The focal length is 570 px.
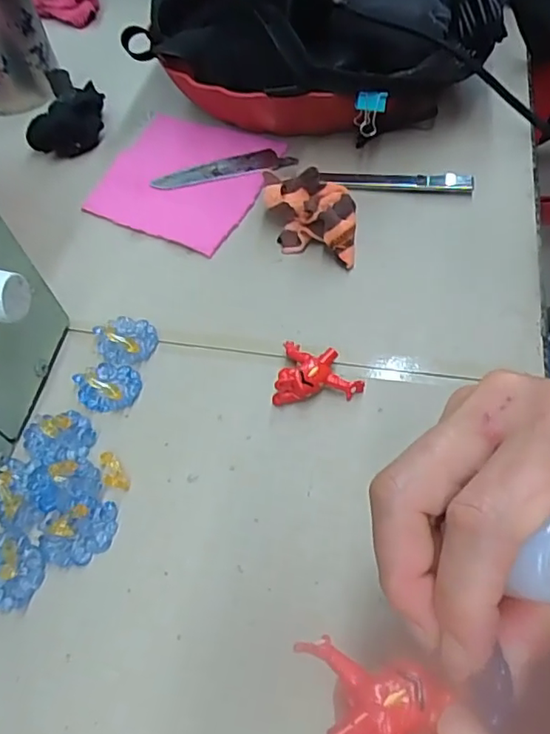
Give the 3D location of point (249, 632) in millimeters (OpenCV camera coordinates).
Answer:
(-11, 117, 251)

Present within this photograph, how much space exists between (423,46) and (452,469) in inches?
13.80

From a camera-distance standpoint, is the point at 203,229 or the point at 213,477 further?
the point at 203,229

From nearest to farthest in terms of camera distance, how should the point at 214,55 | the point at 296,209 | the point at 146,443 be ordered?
1. the point at 146,443
2. the point at 296,209
3. the point at 214,55

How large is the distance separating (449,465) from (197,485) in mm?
157

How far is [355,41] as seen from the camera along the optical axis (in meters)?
0.435

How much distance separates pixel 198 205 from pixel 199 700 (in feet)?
0.994

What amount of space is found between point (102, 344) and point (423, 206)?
0.231 m

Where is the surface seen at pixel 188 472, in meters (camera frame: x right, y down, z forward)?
(-0.045, 0.055, 0.297)

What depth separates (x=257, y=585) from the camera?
26.3 cm

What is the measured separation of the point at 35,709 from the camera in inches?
9.52

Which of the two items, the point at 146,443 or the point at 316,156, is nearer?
the point at 146,443

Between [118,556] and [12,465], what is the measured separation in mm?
79

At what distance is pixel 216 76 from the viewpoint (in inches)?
16.37

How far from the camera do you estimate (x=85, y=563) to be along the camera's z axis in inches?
10.78

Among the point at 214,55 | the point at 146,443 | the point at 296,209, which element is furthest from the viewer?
the point at 214,55

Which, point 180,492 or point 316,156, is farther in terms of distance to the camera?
point 316,156

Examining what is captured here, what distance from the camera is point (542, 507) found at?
0.148 m

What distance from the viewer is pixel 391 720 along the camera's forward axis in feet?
0.495

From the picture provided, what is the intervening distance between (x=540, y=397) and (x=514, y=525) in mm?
38

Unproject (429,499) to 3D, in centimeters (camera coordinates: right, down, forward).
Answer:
(4.5, 3.8, 16.6)

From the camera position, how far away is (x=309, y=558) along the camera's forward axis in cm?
26.7

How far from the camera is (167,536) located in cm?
27.9
